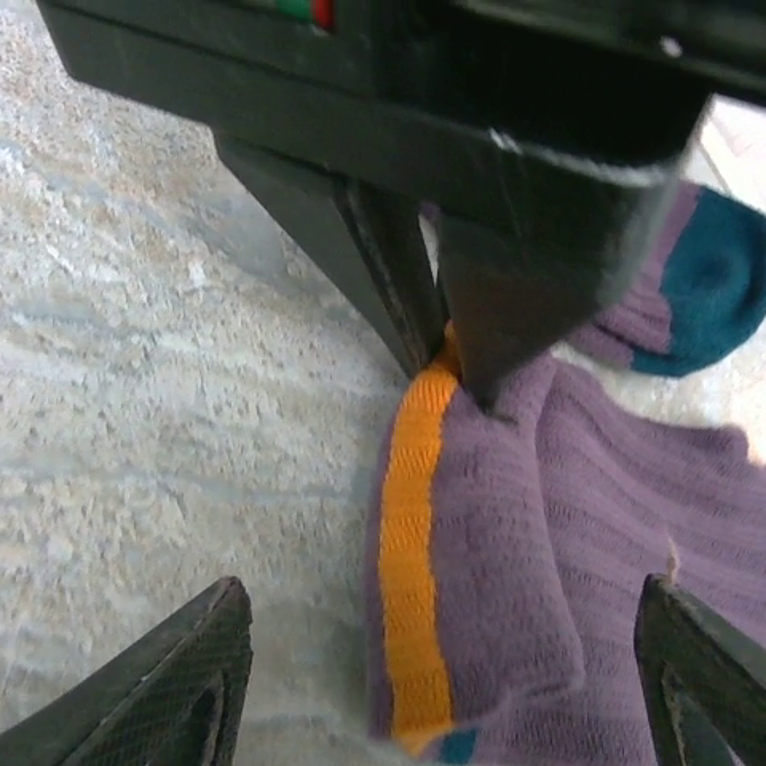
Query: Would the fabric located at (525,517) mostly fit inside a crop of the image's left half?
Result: no
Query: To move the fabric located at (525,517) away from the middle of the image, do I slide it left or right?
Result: right
